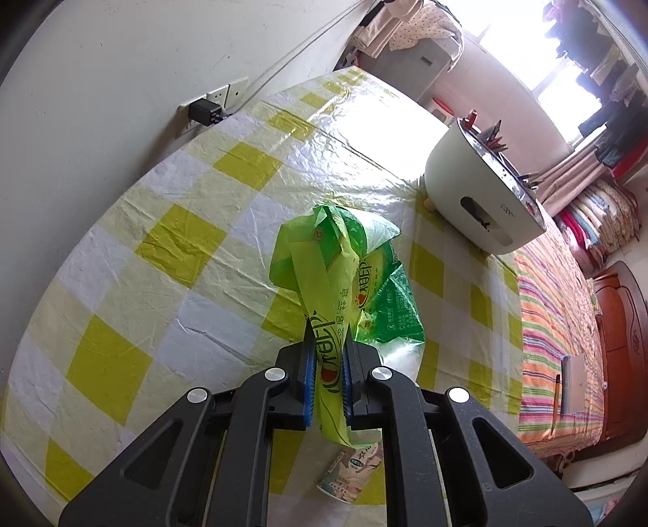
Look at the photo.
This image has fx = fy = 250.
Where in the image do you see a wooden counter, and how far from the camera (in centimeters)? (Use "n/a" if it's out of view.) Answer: n/a
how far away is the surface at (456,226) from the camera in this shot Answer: Roughly 33.2 cm.
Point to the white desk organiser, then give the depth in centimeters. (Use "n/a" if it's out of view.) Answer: (478,203), 27.4 cm
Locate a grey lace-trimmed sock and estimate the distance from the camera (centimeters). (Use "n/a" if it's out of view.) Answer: n/a
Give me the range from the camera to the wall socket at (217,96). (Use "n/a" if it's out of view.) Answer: Roughly 47.2 cm.
